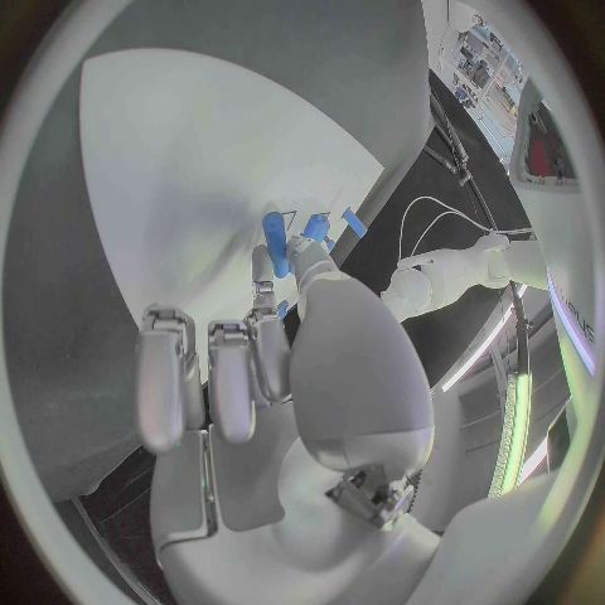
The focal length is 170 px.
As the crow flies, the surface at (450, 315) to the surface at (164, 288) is 49 in.
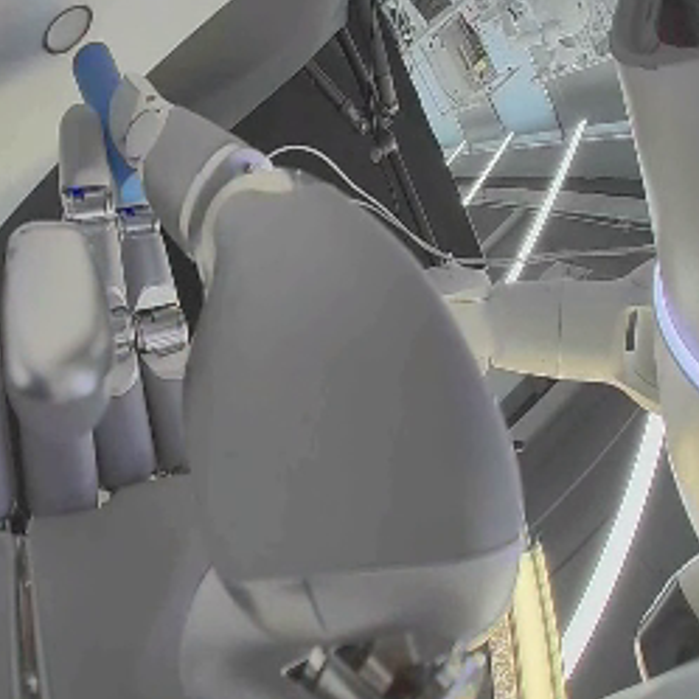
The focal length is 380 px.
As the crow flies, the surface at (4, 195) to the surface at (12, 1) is 5 in.
